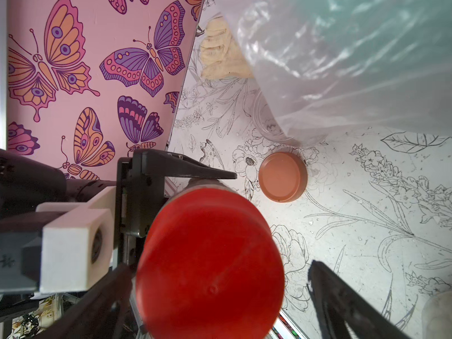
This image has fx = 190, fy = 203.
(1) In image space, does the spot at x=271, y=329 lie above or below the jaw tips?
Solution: The spot at x=271, y=329 appears below the jaw tips in the camera image.
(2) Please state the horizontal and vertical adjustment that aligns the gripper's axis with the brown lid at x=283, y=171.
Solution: In the end effector's frame, pointing the fingers straight at the brown lid at x=283, y=171 calls for a shift of 106 millimeters to the right and 63 millimeters down.
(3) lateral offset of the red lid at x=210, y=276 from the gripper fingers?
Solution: Centering the tool tip on the red lid at x=210, y=276 calls for a sideways translation of 4 millimeters to the left.
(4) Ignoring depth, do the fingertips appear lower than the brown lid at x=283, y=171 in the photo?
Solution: Yes.
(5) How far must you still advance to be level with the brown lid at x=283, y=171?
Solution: The axial distance from the jaws to the brown lid at x=283, y=171 is 223 millimeters.
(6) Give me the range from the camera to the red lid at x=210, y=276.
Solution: The red lid at x=210, y=276 lies at roughly 80 millimeters from the camera.
